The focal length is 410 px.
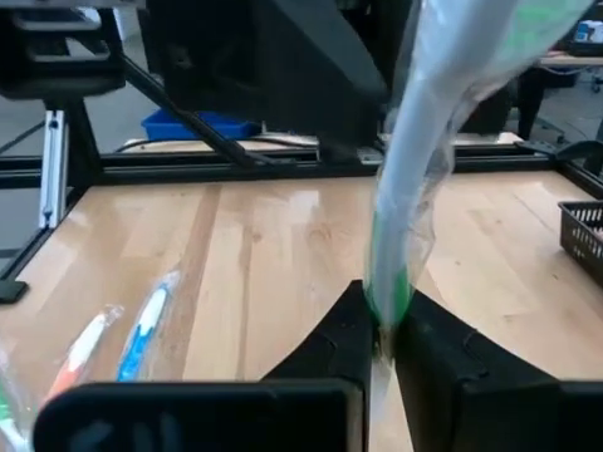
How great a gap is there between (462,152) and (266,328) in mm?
473

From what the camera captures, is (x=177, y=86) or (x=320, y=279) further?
(x=320, y=279)

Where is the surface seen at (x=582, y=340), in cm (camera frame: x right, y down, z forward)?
(24.9, 10.2, 33.5)

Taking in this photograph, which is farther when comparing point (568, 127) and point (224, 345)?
point (568, 127)

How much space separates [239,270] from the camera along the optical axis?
0.435 m

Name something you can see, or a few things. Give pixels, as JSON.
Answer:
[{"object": "plastic-wrapped green toothbrush", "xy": [418, 188]}]

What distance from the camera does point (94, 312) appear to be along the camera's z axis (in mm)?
387

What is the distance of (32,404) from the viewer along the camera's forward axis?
0.307 m

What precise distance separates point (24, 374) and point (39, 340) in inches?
1.38

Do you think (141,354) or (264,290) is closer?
(141,354)

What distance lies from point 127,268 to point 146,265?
0.018 meters

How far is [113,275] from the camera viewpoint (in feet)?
1.418

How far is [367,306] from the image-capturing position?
0.283ft

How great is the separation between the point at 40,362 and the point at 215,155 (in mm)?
369

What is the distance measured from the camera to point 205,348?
0.346m

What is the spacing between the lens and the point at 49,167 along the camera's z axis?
53.2 cm

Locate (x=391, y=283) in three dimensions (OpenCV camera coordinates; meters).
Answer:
(0.019, 0.012, 0.084)

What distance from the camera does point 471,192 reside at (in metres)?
0.576
